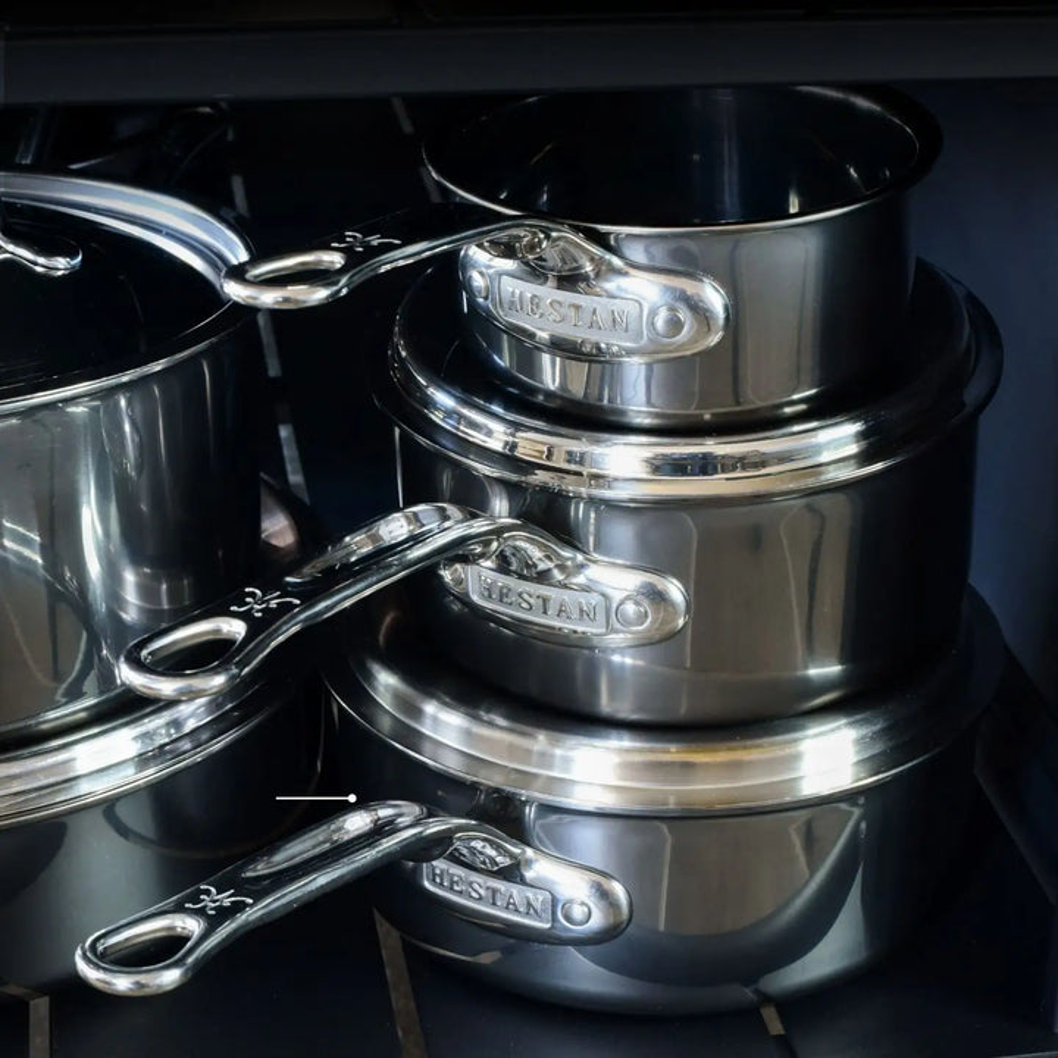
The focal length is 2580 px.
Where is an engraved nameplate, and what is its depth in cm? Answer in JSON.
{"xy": [569, 312], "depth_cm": 80.2}
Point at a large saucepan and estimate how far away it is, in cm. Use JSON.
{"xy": [614, 839], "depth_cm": 85.4}
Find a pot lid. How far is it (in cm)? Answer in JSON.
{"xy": [657, 757], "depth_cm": 85.6}
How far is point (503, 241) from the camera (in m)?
0.808
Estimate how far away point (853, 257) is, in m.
0.814
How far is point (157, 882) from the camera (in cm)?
90.1
